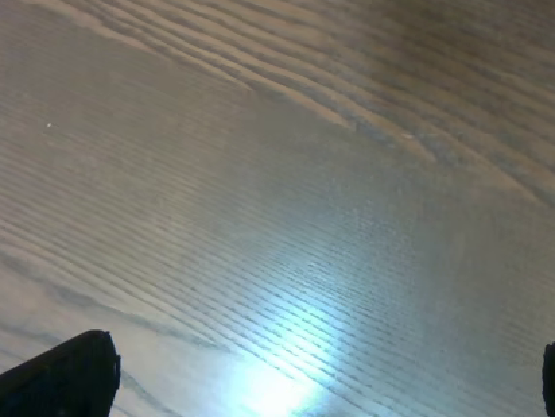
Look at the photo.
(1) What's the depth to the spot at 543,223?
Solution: 26.7 cm
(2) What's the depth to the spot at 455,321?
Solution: 28.5 cm
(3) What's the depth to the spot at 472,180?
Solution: 27.7 cm
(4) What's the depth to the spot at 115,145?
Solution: 34.2 cm
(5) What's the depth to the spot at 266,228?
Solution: 31.6 cm
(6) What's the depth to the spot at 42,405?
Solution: 7.8 cm
